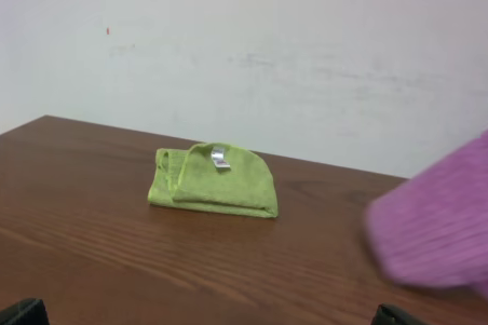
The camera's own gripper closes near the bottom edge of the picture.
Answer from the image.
Prompt: left or right of the gripper, the green cloth at (195, 187)? Tell me briefly.
Response: left

Prompt: For alignment with the purple cloth at (459, 225), what lateral step should the arm take? Tell me briefly.
Response: Something like 0.22 metres to the right.

Prompt: How far in the gripper's pointing direction does the small white tag at (217, 151) lie beyond the fingertips? Tell me briefly.
Response: Around 0.41 metres forward.

Prompt: How far away along the pointing direction is the purple cloth at (459, 225) from the gripper fingertips? Tell me briefly.
Response: About 0.19 metres, forward only.

Prompt: Tell me how much farther the gripper must advance to line up with the green cloth at (195, 187). Tell me briefly.
Response: The green cloth at (195, 187) is 0.34 metres ahead.

